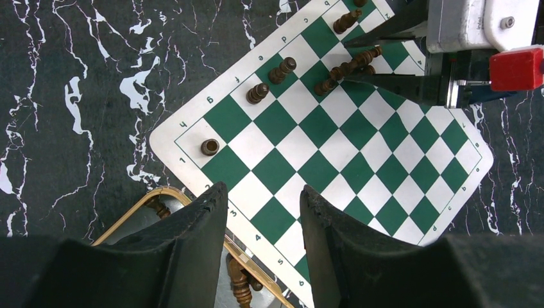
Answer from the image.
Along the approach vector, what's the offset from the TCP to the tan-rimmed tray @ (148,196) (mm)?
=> 32 mm
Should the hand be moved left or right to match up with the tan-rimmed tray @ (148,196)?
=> left
